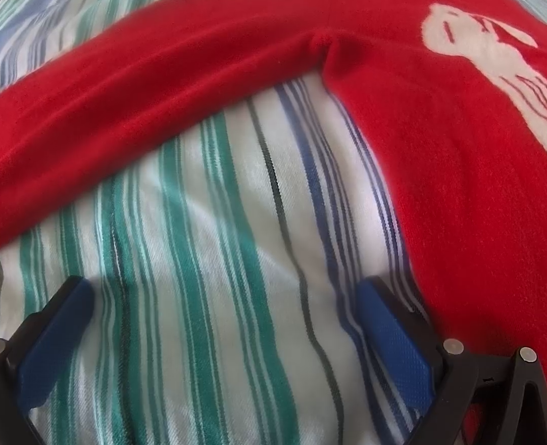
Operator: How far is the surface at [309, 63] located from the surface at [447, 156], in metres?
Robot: From the surface at [309, 63] to the surface at [447, 156] it is 0.077 metres.
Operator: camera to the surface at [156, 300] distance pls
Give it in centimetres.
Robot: The surface at [156, 300] lies at roughly 8.3 centimetres from the camera.
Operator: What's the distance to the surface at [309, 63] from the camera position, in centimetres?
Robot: The estimated depth of the surface at [309, 63] from the camera is 13.6 centimetres.
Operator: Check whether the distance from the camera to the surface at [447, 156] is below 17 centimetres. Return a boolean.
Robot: True
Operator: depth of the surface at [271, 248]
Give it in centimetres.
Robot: In camera coordinates, the surface at [271, 248] has a depth of 9.2 centimetres.
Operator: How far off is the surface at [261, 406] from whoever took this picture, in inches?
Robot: The depth of the surface at [261, 406] is 2.8 inches.
